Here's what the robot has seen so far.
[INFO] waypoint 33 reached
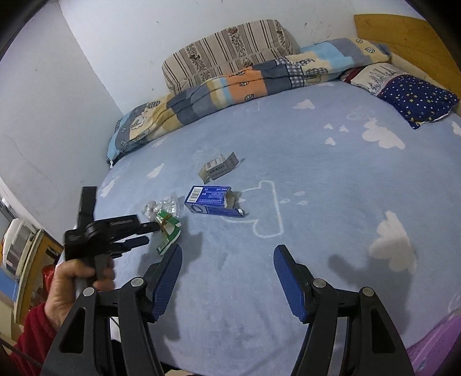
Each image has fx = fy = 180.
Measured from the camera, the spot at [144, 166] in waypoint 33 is 71 centimetres away.
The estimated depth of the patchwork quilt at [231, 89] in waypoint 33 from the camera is 74 centimetres.
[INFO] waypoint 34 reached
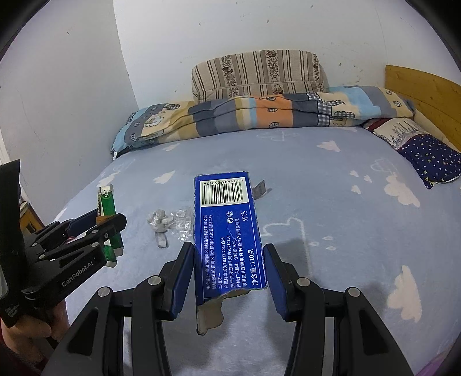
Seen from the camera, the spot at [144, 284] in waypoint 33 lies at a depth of 7 centimetres.
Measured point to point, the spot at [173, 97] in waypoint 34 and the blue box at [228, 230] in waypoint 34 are 129 centimetres apart.
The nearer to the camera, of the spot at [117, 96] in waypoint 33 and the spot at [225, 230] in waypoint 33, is the spot at [225, 230] in waypoint 33.
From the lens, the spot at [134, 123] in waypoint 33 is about 90 centimetres away.
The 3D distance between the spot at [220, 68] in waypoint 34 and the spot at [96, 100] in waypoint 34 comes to 80 centimetres.
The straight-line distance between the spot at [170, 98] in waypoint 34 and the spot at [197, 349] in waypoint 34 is 136 centimetres.
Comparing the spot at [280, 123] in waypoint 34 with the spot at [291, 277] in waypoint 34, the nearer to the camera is the spot at [291, 277] in waypoint 34.
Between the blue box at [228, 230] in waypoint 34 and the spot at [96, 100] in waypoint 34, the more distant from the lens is the spot at [96, 100] in waypoint 34.
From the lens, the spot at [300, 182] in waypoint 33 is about 31 centimetres away.
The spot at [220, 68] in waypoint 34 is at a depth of 87 centimetres.
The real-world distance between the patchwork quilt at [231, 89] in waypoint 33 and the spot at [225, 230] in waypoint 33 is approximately 69 centimetres.
